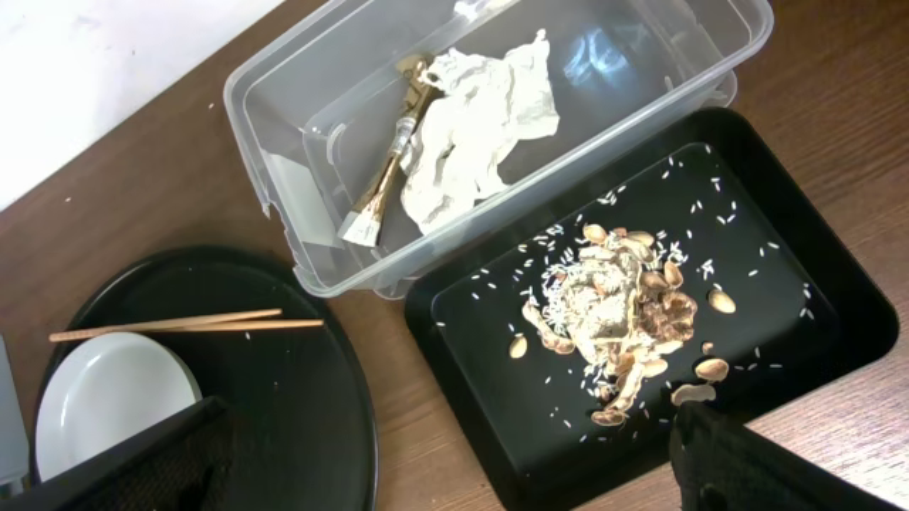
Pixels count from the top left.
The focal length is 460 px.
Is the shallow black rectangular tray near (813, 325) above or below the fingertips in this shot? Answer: above
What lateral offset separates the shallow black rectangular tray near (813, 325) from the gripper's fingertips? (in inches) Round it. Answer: right 10 in
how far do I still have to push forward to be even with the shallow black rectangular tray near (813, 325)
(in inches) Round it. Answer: 8 in
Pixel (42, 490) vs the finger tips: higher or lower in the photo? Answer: lower
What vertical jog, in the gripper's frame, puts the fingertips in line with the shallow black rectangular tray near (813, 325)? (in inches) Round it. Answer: down 4 in
